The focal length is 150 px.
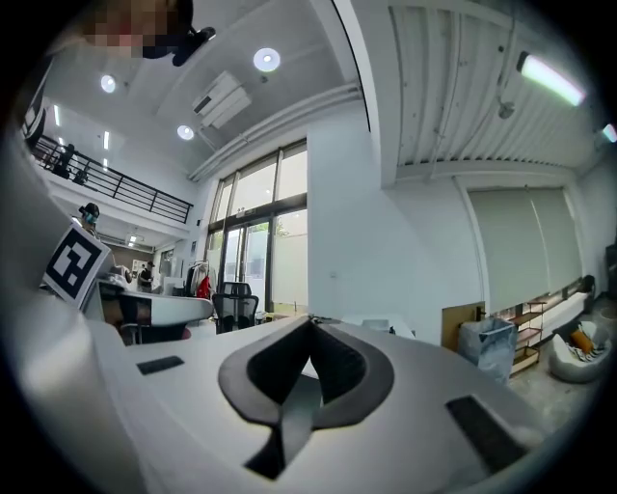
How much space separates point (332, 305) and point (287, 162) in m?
3.360

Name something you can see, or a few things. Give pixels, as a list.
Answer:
- grey bag (488, 348)

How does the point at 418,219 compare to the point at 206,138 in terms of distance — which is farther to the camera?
the point at 206,138

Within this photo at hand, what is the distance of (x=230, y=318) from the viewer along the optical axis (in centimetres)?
146.1

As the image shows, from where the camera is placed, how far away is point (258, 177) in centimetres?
370.3

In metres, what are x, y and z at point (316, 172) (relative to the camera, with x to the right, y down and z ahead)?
(0.132, -1.286, 2.438)

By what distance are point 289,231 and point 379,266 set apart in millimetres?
1730

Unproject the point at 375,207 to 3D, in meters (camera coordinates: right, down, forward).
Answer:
(0.907, -0.501, 1.869)

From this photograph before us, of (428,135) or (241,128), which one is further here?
(241,128)

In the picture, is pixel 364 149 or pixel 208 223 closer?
pixel 364 149

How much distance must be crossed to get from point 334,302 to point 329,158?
237.7cm

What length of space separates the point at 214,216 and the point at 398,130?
5075mm

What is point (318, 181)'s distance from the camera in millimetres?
2370

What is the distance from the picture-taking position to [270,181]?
341.1 cm

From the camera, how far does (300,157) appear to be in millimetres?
3211

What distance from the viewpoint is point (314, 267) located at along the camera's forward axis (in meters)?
2.051

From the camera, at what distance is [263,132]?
320.8 cm

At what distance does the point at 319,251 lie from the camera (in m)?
2.076
